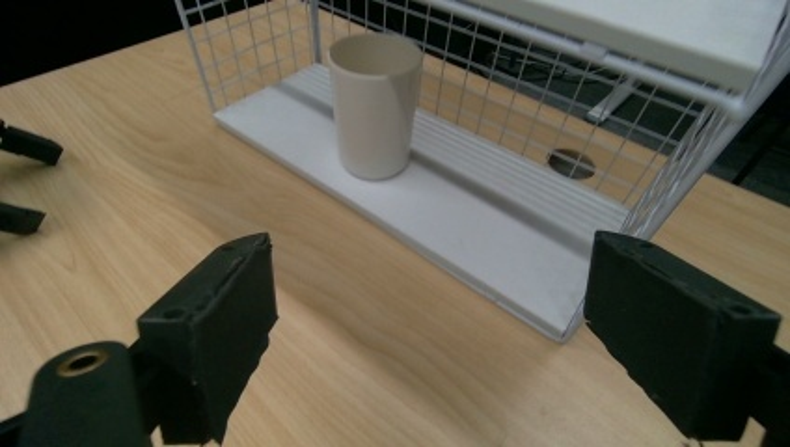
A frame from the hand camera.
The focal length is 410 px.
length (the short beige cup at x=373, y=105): 119 mm.
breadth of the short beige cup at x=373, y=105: 66 mm.
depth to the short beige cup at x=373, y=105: 298 mm.
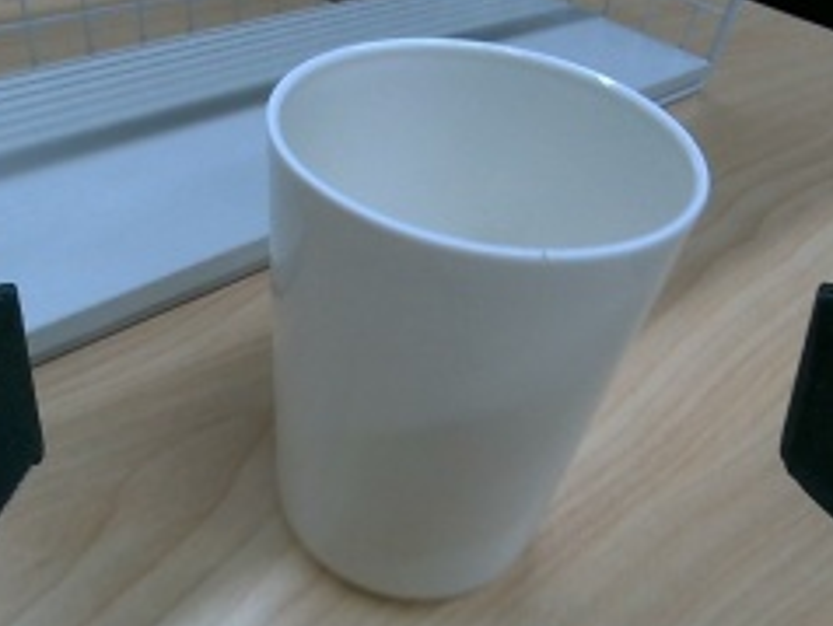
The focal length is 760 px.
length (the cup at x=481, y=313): 116 mm.
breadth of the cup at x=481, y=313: 63 mm.
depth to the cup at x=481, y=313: 112 mm.
